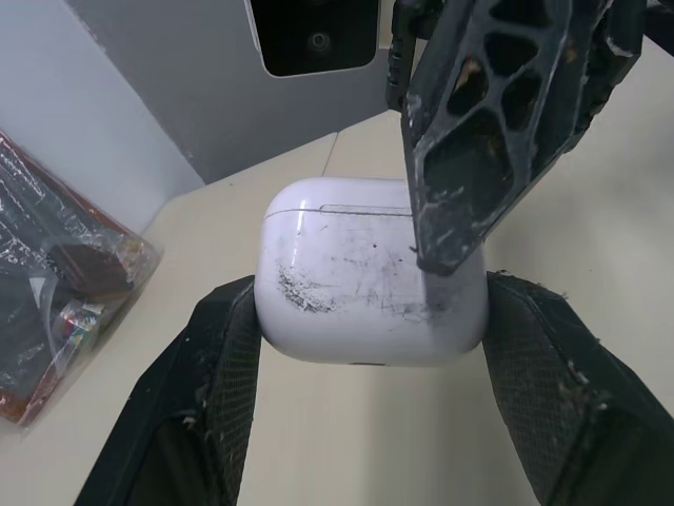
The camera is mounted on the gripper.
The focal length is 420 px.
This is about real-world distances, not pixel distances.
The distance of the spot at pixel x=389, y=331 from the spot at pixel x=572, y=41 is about 2 inches.
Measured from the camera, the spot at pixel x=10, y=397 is 19 inches away.
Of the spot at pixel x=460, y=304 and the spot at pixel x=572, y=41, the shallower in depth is the spot at pixel x=572, y=41.
